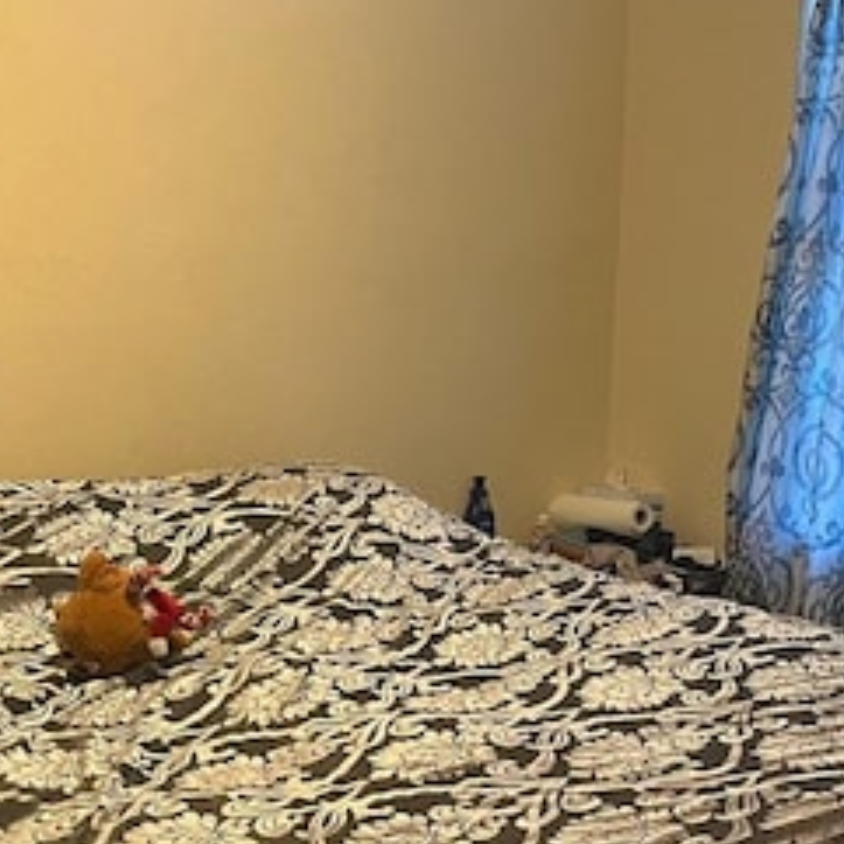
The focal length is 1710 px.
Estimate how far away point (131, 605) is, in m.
2.607
